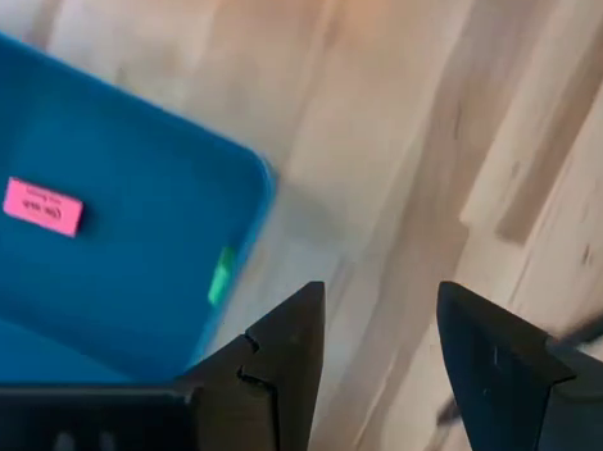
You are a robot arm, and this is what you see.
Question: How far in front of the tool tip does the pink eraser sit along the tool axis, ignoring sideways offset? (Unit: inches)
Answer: 5.6 inches

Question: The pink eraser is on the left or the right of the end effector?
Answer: left

